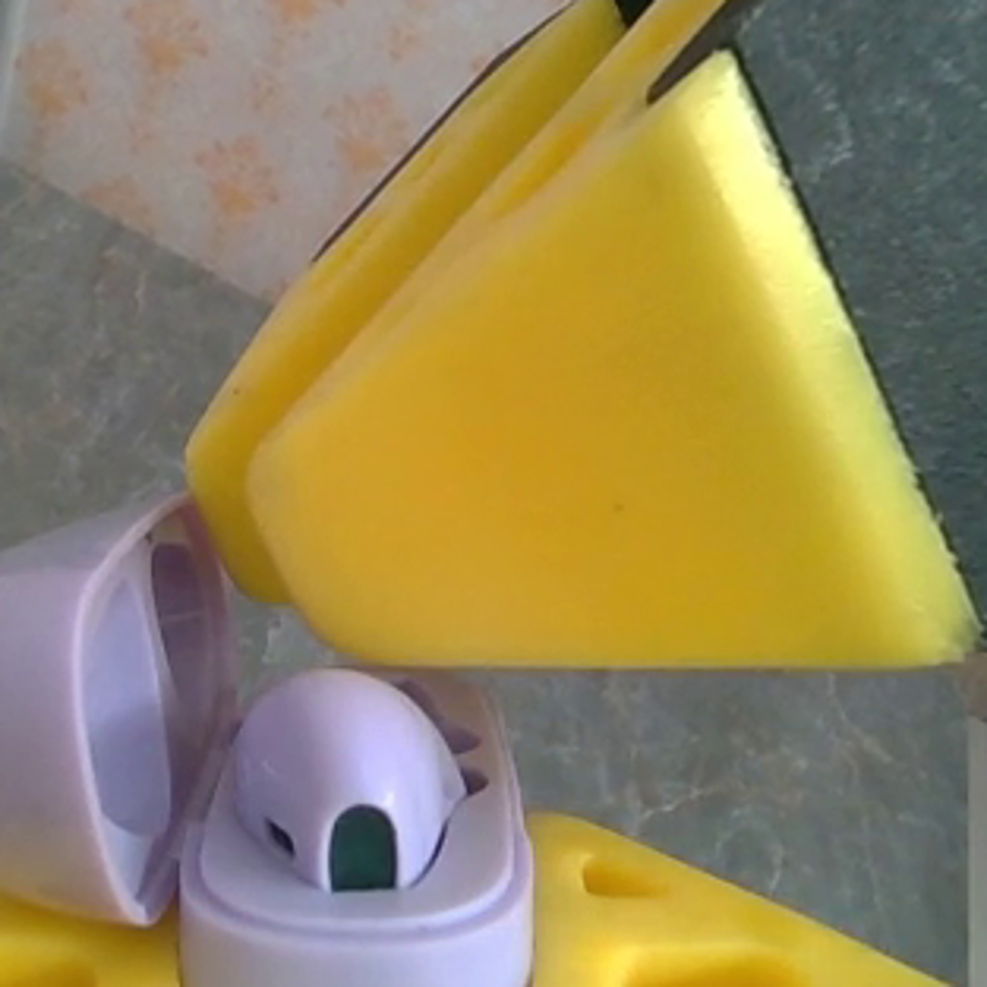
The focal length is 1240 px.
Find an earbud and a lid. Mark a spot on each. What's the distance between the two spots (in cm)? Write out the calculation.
Earbud: pixel (348, 786), depth ≈ 6.5 cm
Lid: pixel (67, 676), depth ≈ 6.4 cm
Difference across the image ≈ 1.6 cm
Depth difference = 6.5 − 6.4 = 0.1 cm
Straight-line distance = √(difference across the image² + depth difference²) = √(1.6² + 0.1²) = 1.6 cm
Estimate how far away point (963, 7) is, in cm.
6.5
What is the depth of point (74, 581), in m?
0.069
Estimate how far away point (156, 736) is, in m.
0.075
